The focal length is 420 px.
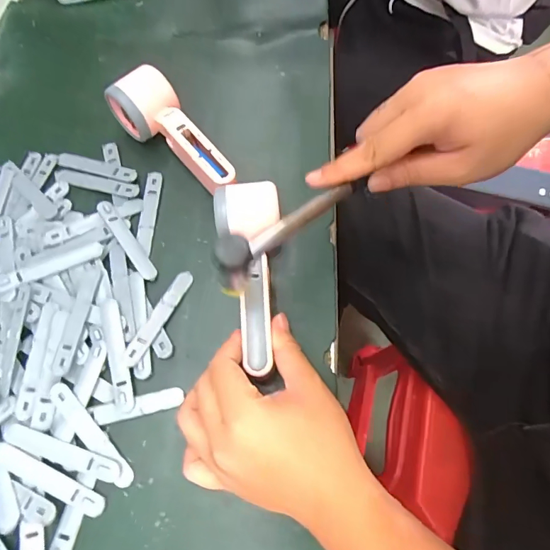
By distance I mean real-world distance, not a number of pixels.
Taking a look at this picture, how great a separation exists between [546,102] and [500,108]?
3.4 centimetres

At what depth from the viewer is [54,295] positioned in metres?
0.364

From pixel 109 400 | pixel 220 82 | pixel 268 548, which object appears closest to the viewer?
pixel 268 548

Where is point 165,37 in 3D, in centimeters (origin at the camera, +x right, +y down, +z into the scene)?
(-12.7, -27.7, 48.8)

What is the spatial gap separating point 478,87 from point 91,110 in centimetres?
38.8

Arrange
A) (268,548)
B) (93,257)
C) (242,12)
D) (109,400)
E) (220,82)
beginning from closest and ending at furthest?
(268,548) < (109,400) < (93,257) < (220,82) < (242,12)

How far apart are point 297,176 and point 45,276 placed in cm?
26.7

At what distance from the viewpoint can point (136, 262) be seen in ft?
1.257

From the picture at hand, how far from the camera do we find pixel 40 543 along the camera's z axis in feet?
0.989

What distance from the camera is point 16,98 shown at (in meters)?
0.467

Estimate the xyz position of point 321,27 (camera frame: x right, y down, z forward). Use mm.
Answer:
(56, -295, 502)

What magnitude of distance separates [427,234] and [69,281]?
1.241 feet

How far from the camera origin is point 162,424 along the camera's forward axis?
333mm

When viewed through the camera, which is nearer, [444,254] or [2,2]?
[444,254]

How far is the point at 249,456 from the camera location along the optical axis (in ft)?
0.858

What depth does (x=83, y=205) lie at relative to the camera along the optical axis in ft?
1.346

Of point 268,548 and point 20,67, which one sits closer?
point 268,548

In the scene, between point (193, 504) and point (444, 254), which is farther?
point (444, 254)

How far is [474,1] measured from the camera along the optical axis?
0.614m

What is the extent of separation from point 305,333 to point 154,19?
1.372 ft

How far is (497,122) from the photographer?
0.269m

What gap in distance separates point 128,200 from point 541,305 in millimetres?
417

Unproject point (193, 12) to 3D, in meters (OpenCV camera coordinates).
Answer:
(-0.101, -0.324, 0.517)
